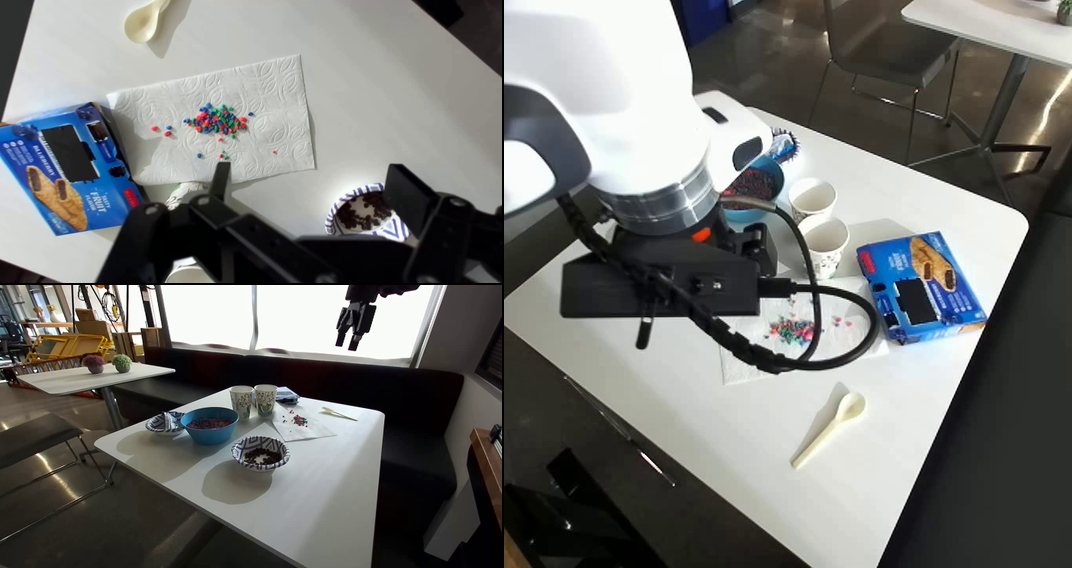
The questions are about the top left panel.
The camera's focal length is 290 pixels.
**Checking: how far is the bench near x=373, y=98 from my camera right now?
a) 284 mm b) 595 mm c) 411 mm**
c

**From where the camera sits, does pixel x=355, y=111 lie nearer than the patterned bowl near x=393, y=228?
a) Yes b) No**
a

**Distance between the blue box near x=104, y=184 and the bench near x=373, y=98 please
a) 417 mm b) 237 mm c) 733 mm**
a

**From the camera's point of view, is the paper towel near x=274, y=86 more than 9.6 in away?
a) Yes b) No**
a

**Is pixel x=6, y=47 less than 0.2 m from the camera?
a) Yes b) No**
b

